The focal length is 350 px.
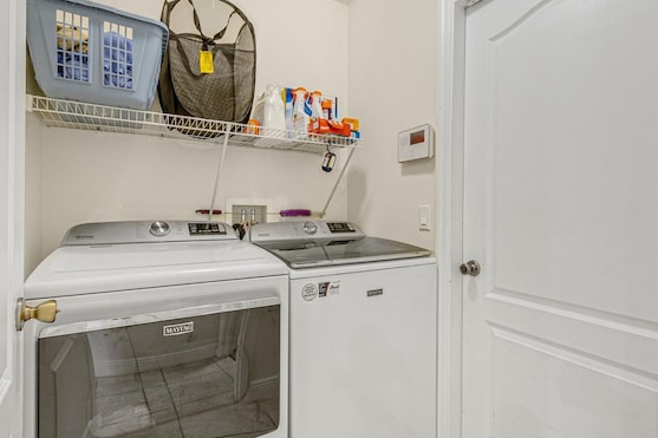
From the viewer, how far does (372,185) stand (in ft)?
6.64

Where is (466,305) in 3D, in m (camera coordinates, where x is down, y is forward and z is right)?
(0.39, 1.55, 0.62)

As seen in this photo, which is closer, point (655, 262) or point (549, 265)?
point (655, 262)

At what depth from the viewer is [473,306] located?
1518mm

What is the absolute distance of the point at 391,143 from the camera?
189 cm

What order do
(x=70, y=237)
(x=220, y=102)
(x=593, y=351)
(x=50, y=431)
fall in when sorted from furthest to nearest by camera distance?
(x=220, y=102)
(x=70, y=237)
(x=593, y=351)
(x=50, y=431)

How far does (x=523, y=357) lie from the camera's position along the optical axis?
1.32m

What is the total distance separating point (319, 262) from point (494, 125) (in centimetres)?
91

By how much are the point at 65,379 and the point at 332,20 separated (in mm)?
2281

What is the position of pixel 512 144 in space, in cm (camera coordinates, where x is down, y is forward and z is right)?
(-29, 134, 72)

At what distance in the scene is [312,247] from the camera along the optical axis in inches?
64.0

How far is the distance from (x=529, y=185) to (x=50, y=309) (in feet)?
4.76

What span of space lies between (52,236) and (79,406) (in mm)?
916

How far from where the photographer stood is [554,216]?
121cm

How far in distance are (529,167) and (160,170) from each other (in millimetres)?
1674

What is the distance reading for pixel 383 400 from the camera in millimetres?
1410

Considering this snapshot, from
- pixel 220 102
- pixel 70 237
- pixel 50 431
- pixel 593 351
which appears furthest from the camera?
pixel 220 102

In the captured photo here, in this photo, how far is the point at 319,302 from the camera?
1.27 m

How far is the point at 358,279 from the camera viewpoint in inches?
53.1

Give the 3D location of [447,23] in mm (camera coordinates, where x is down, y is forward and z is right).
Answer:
(-871, 1515, 526)

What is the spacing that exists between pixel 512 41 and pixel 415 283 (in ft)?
3.45

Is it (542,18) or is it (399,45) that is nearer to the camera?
(542,18)

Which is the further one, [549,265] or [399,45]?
[399,45]
